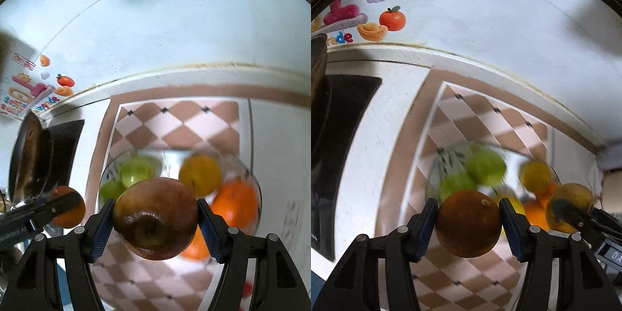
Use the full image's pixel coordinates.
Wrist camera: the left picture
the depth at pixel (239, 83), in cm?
22.7 centimetres

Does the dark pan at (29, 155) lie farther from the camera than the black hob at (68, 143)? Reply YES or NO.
NO

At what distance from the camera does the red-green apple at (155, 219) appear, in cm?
7.6 centimetres

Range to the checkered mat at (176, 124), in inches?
10.5 inches

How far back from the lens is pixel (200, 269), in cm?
17.9 centimetres

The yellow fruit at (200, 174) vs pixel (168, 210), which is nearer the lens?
pixel (168, 210)

